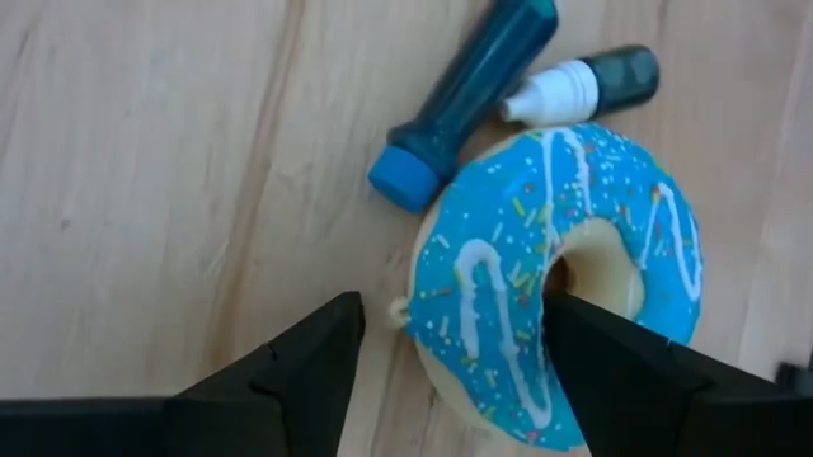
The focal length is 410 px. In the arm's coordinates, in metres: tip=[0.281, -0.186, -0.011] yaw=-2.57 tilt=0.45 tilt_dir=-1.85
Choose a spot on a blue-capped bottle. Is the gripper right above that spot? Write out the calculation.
Blue-capped bottle: at (413, 169)
Going straight down, the gripper lands at: (448, 305)
Error right in the image ≈ -0.015 m
Error up in the image ≈ 0.034 m
Image right, in the arm's axes = (cos(yaw), sin(yaw)) = (cos(-2.57), sin(-2.57)) = (-0.841, -0.541)
Image up, in the arm's axes = (-sin(yaw), cos(yaw)) = (0.541, -0.841)
Move = error right * image right + error up * image up = -0.015 * (-0.841, -0.541) + 0.034 * (0.541, -0.841) = (0.031, -0.020) m
New position = tip + move = (0.281, -0.186) + (0.031, -0.020) = (0.312, -0.206) m
Distance to move = sqrt(0.031^2 + (-0.020)^2) = 0.037 m
Lined up (within 0.02 m)? 0.037 >= 0.02, so no
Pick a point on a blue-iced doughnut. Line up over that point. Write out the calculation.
Blue-iced doughnut: at (572, 175)
Going straight down, the gripper lands at: (448, 305)
Error right in the image ≈ 0.016 m
Error up in the image ≈ 0.032 m
Image right, in the arm's axes = (cos(yaw), sin(yaw)) = (cos(-2.57), sin(-2.57)) = (-0.841, -0.541)
Image up, in the arm's axes = (-sin(yaw), cos(yaw)) = (0.541, -0.841)
Move = error right * image right + error up * image up = 0.016 * (-0.841, -0.541) + 0.032 * (0.541, -0.841) = (0.004, -0.036) m
New position = tip + move = (0.281, -0.186) + (0.004, -0.036) = (0.285, -0.222) m
Distance to move = sqrt(0.004^2 + (-0.036)^2) = 0.036 m
Already lined up (within 0.02 m)? 0.036 >= 0.02, so no
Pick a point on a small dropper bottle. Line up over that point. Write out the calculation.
Small dropper bottle: at (597, 84)
Going straight down, the gripper lands at: (448, 305)
Error right in the image ≈ 0.033 m
Error up in the image ≈ 0.056 m
Image right, in the arm's axes = (cos(yaw), sin(yaw)) = (cos(-2.57), sin(-2.57)) = (-0.841, -0.541)
Image up, in the arm's axes = (-sin(yaw), cos(yaw)) = (0.541, -0.841)
Move = error right * image right + error up * image up = 0.033 * (-0.841, -0.541) + 0.056 * (0.541, -0.841) = (0.003, -0.065) m
New position = tip + move = (0.281, -0.186) + (0.003, -0.065) = (0.284, -0.251) m
Distance to move = sqrt(0.003^2 + (-0.065)^2) = 0.065 m
Already lined up (within 0.02 m)? 0.065 >= 0.02, so no
